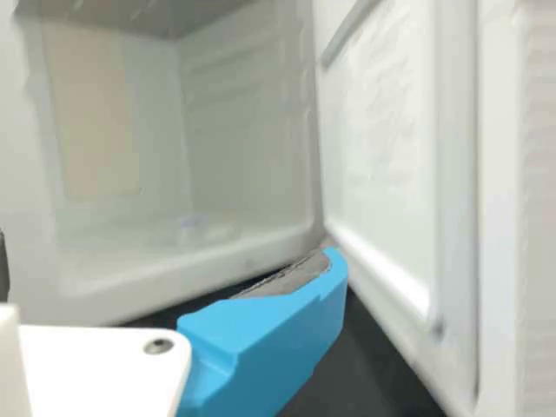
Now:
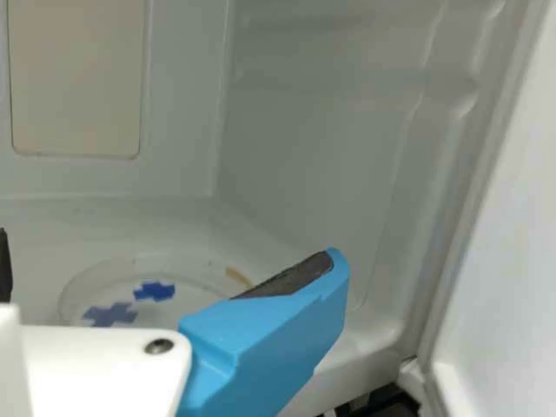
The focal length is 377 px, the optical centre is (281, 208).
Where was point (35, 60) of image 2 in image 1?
[78, 140]
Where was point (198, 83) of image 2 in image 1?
[176, 137]
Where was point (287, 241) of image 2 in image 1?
[253, 212]
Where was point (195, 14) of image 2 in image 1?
[167, 97]
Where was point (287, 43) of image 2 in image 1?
[227, 102]
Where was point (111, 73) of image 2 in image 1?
[123, 140]
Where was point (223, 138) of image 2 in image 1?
[198, 169]
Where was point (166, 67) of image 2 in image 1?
[155, 131]
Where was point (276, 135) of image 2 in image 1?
[232, 154]
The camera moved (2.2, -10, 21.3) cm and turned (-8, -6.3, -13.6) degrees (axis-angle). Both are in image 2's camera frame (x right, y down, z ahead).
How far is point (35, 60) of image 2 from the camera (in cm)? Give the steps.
Same point in image 1: (78, 140)
Lens distortion: small
With the camera's turn undone = (78, 140) rotated by (8, 6.3, 13.6) degrees = (148, 48)
Disparity in x = 148 − 35 = 113 px
Pixels from centre = 148 − 281 = -133 px
Depth = (focal length × move right − pixels from centre × move ahead) / disparity = (377 × 2.2 − (-133) × 21.3) / 113 = (829.4 − (-2832.9)) / 113 = 3662.3 / 113 = 32.4 cm
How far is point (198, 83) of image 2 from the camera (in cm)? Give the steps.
Same point in image 1: (176, 137)
Lens distortion: small
With the camera's turn undone = (176, 137) rotated by (8, 6.3, 13.6) degrees = (242, 65)
Disparity in x = 242 − 198 = 44 px
Pixels from centre = 242 − 281 = -39 px
Depth = (focal length × move right − pixels from centre × move ahead) / disparity = (377 × 2.2 − (-39) × 21.3) / 44 = (829.4 − (-830.7)) / 44 = 1660.1 / 44 = 37.7 cm
